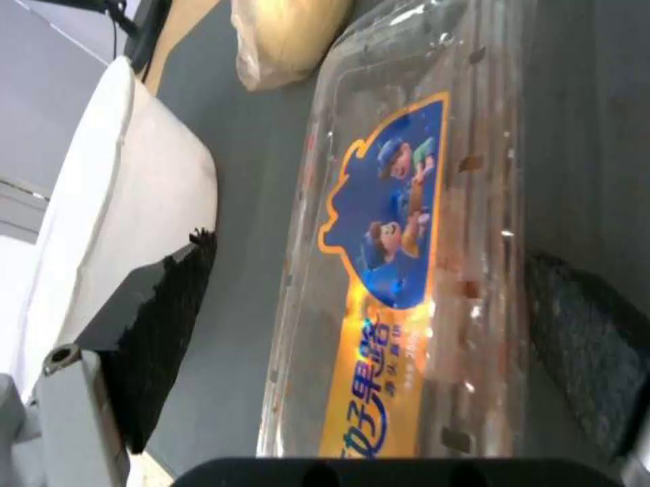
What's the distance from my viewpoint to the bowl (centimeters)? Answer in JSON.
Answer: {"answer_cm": 20.9}
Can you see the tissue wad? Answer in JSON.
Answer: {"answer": false}
